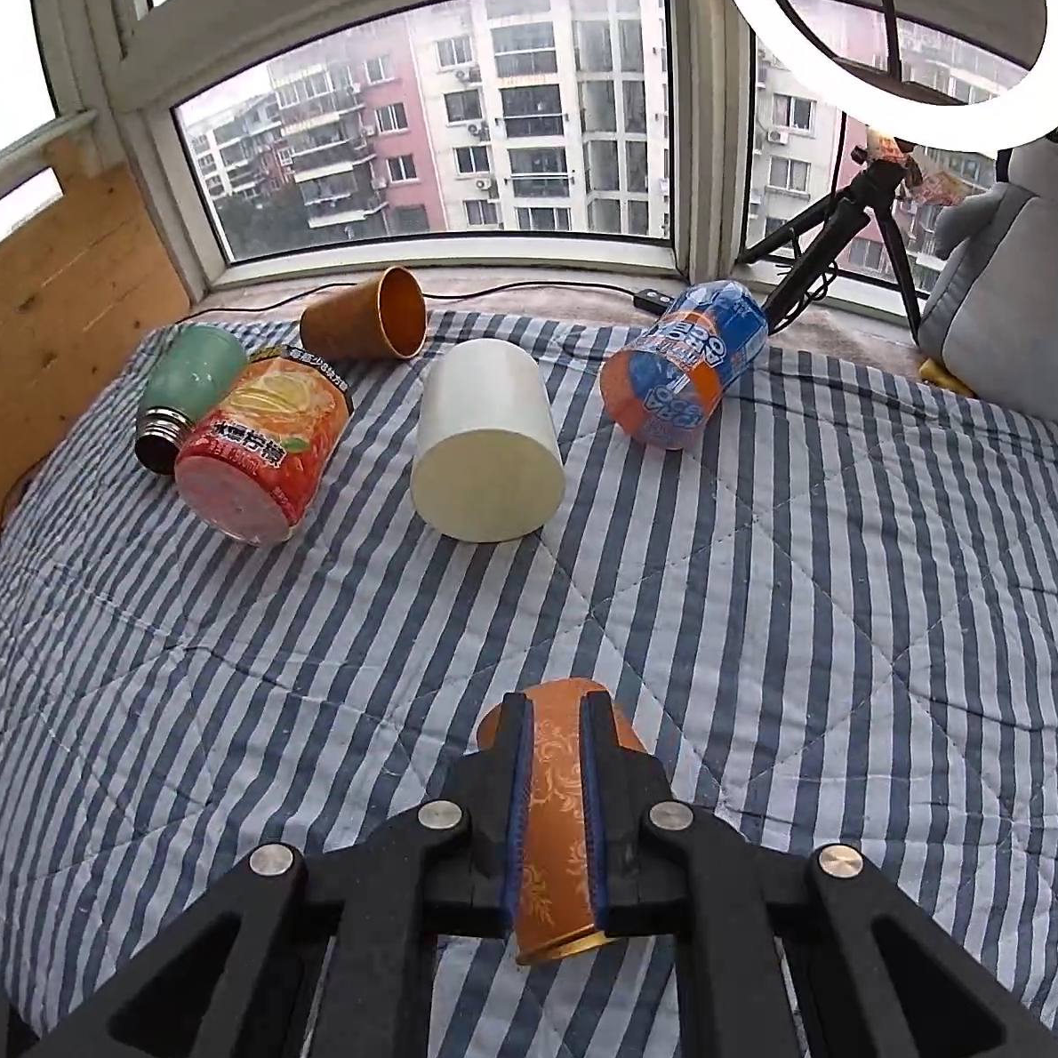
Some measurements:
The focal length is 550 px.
If air were blown at the red-labelled bottle located at (259, 460) from the photo's middle outward, which way would the red-labelled bottle located at (259, 460) be pushed, left or right? -> left
In standard pixel coordinates, does the white cup have a larger x-coordinate than the green flask? -> yes
If the green flask tows the white cup behind it, which way is the pair heading in the image, right or left? -> left
Turn this picture through a full turn: is the red-labelled bottle located at (259, 460) then on the right or left of it? -> left
